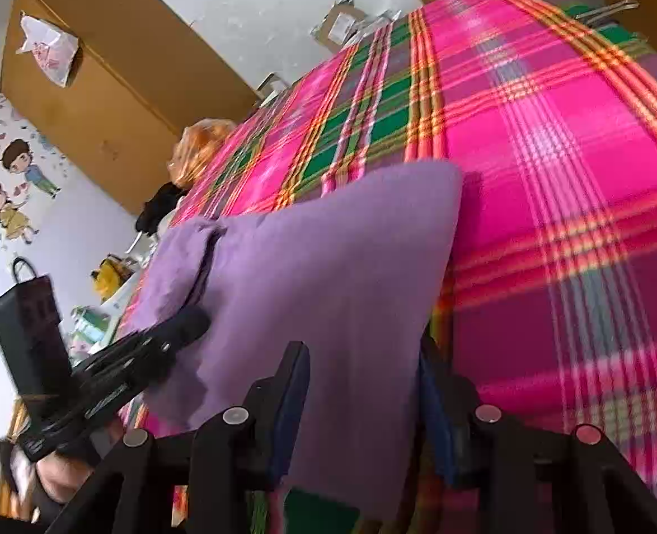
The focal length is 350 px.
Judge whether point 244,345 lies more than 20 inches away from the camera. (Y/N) N
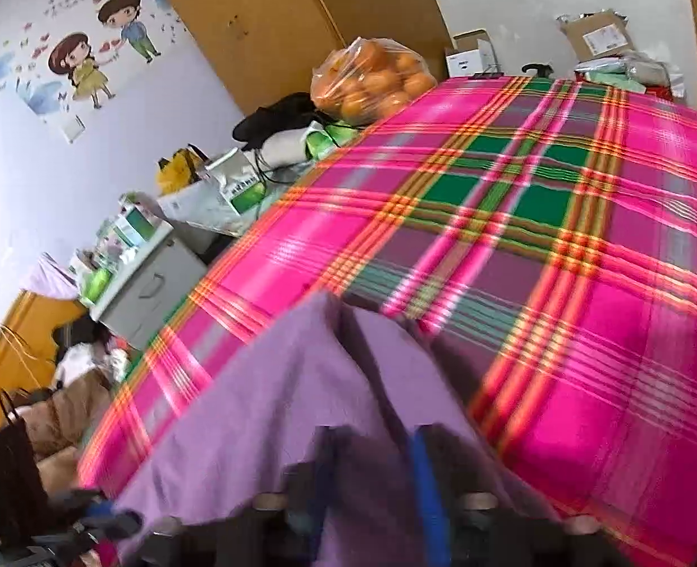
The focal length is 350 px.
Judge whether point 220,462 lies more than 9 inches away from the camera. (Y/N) N
